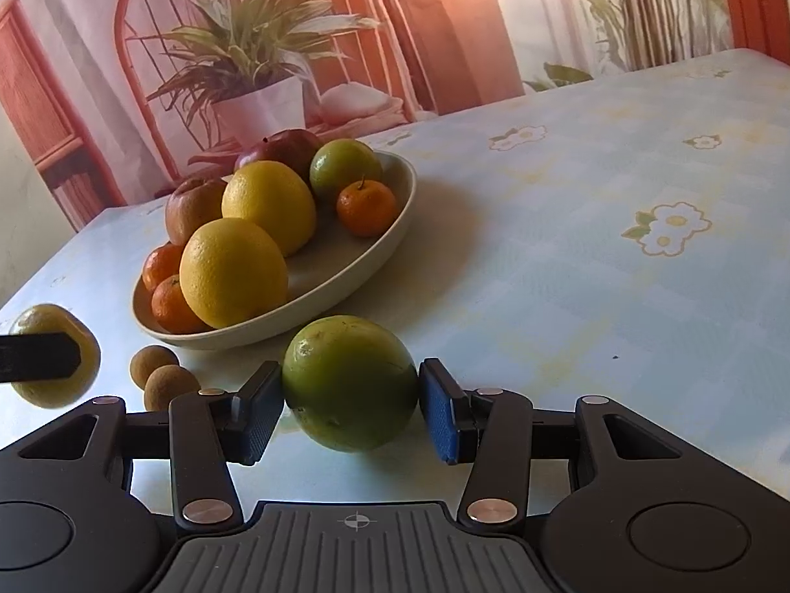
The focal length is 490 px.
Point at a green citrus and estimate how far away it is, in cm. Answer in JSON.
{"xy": [350, 383], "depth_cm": 12.6}
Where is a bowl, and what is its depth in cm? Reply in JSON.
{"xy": [373, 250], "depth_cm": 22.6}
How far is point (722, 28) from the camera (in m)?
0.385
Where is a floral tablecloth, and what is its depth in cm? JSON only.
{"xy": [632, 257], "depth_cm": 18.8}
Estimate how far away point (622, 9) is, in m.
0.427
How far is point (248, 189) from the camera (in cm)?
27.3
